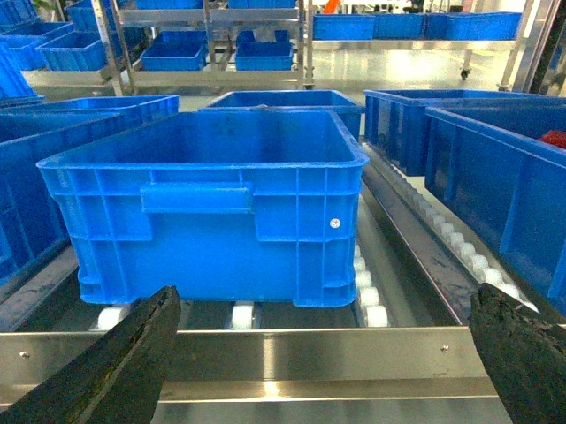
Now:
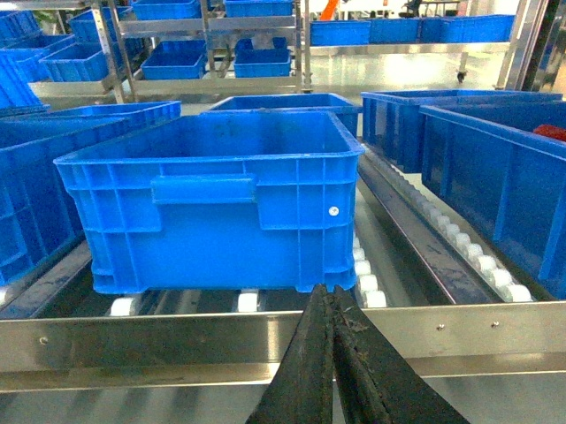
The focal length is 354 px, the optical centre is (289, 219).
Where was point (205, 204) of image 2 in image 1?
[198, 213]
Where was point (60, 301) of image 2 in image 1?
[45, 309]
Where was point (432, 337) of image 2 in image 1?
[435, 359]
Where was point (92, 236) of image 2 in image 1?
[78, 243]
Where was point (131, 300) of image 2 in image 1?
[119, 310]
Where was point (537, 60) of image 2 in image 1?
[547, 59]
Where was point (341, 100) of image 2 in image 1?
[344, 98]
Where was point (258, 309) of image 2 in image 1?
[253, 323]
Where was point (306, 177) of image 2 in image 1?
[306, 187]
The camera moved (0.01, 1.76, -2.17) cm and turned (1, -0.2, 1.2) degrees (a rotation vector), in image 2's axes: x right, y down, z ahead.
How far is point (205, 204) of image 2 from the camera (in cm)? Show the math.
Match in image 1: (198, 213)
Lens distortion: small
With the camera's turn undone = (198, 213) rotated by (-1, 0.2, -1.2) degrees = (199, 221)
Parallax in y = 221 - 204 = 17 px
Pixels from centre = 221 - 219 = 2 px
Depth = (focal length · move down - pixels from centre · move ahead) / parallax = (354 · 1.76 - 2 · (-2.17)) / 17 = (623.04 - (-4.34)) / 17 = 627.38 / 17 = 36.9 cm
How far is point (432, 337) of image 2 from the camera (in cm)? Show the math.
Match in image 1: (435, 359)
Lens distortion: small
With the camera's turn undone = (435, 359) rotated by (-1, 0.2, -1.2) degrees = (440, 363)
Parallax in y = 363 - 337 = 26 px
Pixels from centre = 363 - 219 = 144 px
Depth = (focal length · move down - pixels from centre · move ahead) / parallax = (354 · 1.76 - 144 · (-2.17)) / 26 = (623.04 - (-312.48)) / 26 = 935.52 / 26 = 36.0 cm
